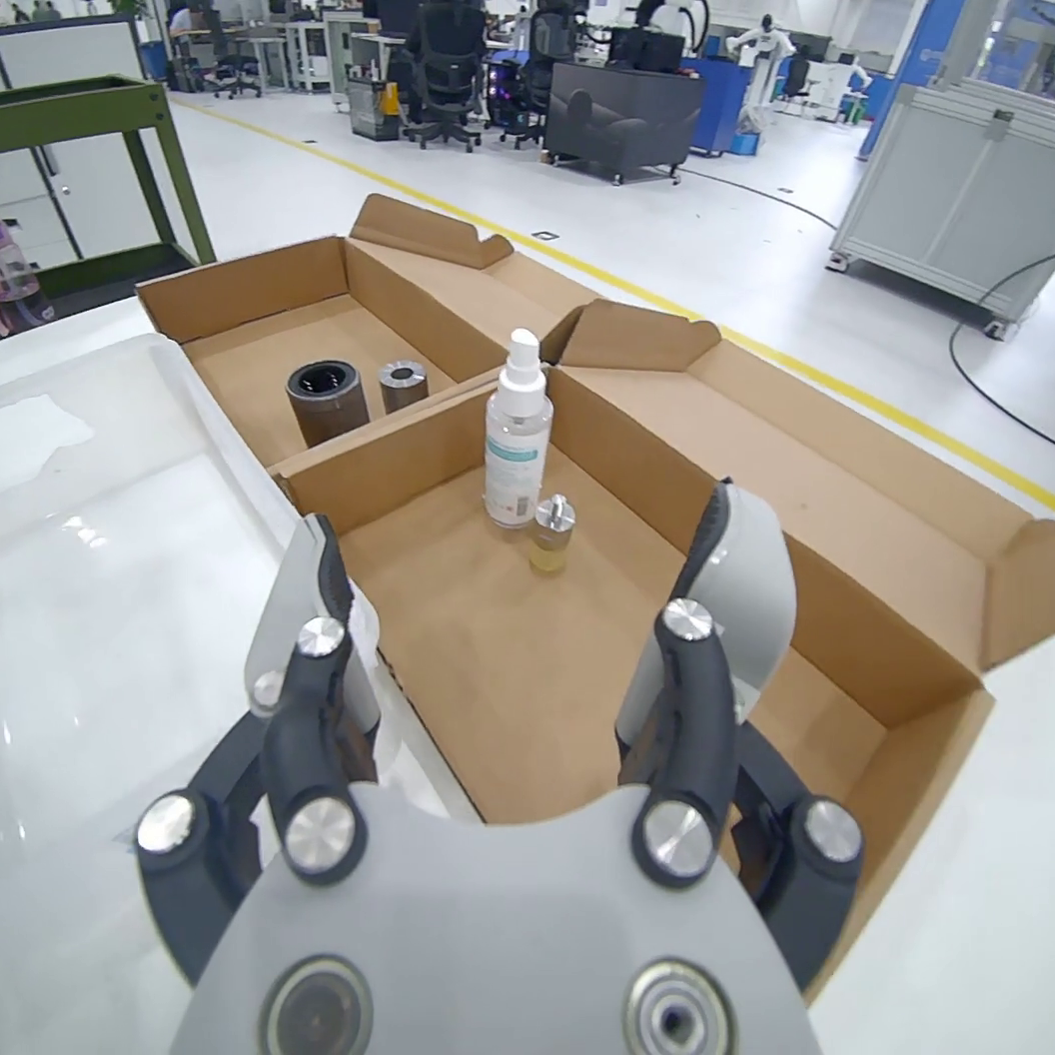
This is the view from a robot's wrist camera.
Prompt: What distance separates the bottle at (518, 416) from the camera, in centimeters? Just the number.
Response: 27.5

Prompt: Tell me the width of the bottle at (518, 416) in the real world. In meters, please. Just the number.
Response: 0.039

